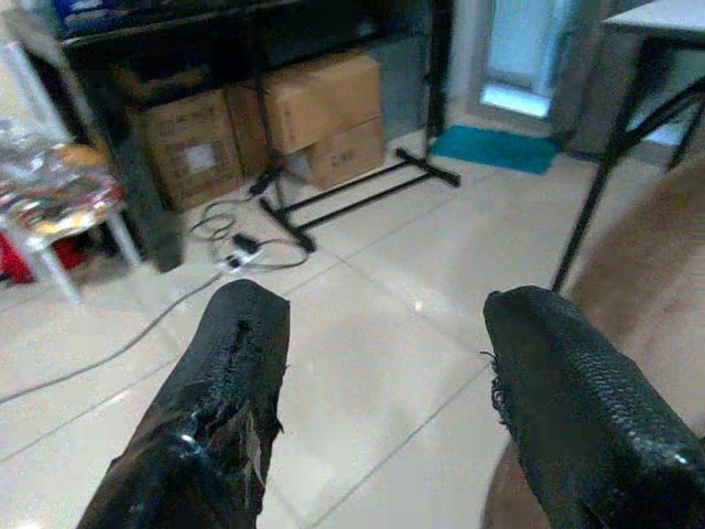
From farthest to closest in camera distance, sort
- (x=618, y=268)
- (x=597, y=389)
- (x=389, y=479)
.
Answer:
(x=389, y=479) → (x=618, y=268) → (x=597, y=389)

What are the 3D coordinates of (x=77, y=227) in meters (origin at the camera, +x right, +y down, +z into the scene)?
(-0.722, -0.087, 1.168)

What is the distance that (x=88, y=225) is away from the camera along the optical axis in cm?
117.9

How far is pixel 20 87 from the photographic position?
1.473 meters

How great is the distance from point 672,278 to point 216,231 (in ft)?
4.437

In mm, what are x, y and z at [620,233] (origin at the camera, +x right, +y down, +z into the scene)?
(274, -28, 457)

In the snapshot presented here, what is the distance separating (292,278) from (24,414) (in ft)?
2.359

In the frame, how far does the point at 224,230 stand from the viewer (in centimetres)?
153.0

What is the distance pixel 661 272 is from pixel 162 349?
109.4 cm

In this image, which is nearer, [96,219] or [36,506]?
[36,506]

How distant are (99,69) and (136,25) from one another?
0.136m

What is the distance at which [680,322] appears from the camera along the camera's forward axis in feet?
1.364

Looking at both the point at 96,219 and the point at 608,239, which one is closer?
the point at 608,239

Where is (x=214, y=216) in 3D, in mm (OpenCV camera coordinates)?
(-496, -157, 1597)

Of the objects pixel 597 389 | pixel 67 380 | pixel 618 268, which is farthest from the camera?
pixel 67 380

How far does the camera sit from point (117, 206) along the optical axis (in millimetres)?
1256

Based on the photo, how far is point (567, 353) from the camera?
0.229 ft

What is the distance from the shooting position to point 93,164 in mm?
1197

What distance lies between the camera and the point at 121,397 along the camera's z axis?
3.451 feet

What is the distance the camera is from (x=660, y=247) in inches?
16.81

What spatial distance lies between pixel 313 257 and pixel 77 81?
74.8 centimetres

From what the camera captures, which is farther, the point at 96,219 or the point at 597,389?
the point at 96,219

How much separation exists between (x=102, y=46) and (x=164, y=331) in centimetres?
70.9
